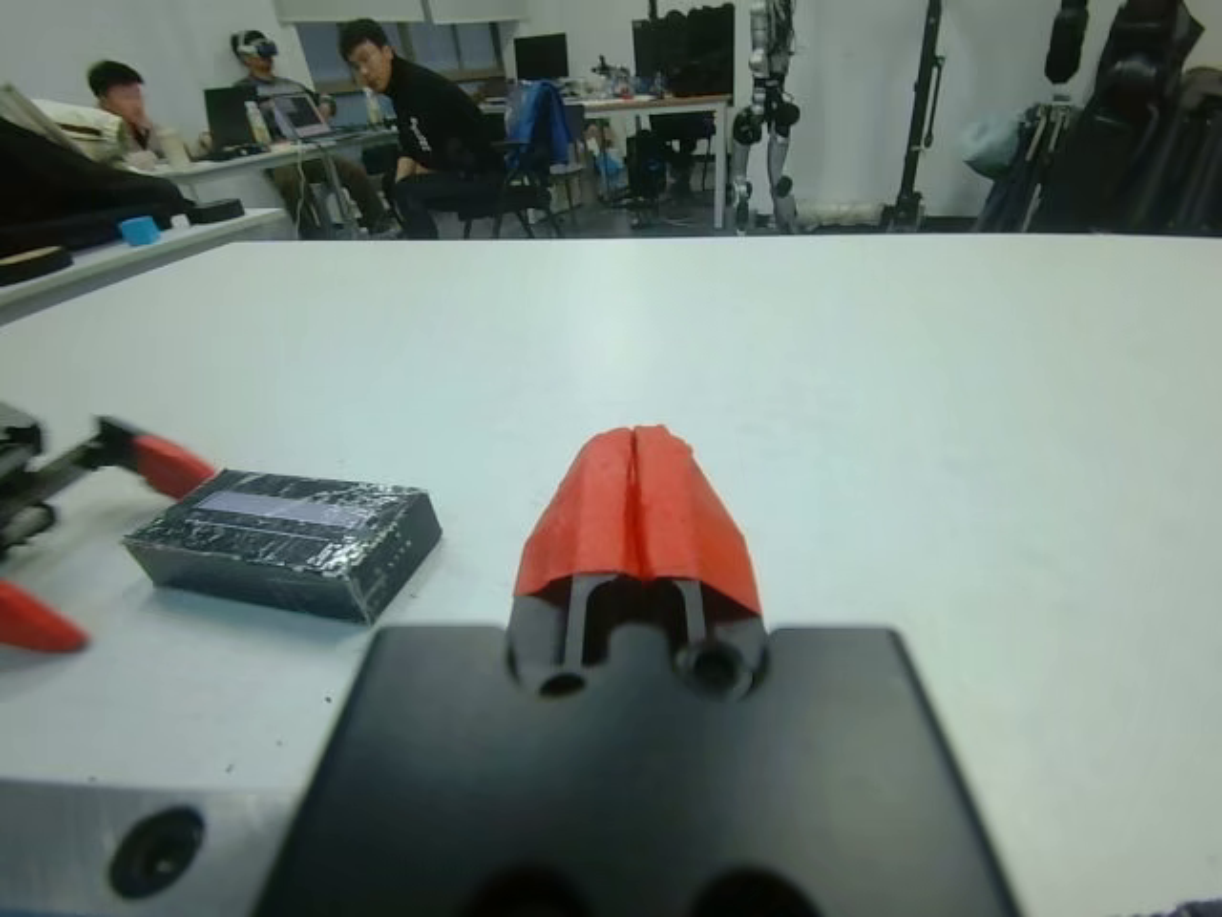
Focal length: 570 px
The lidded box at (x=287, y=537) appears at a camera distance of 0.23m.
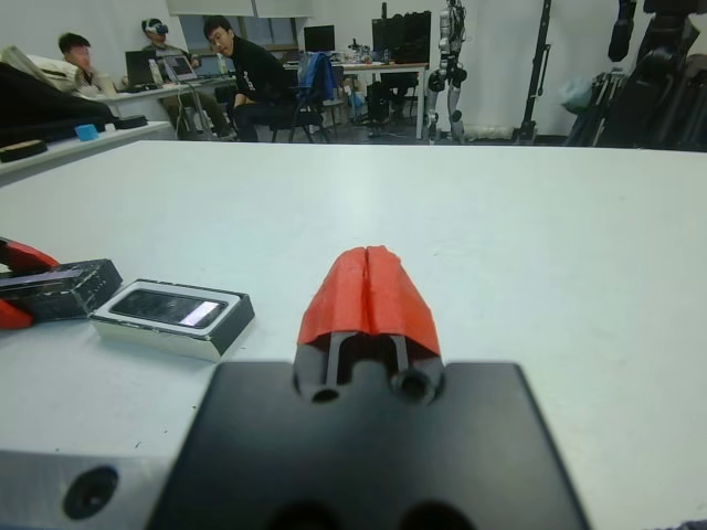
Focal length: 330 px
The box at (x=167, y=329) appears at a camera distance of 0.22m.
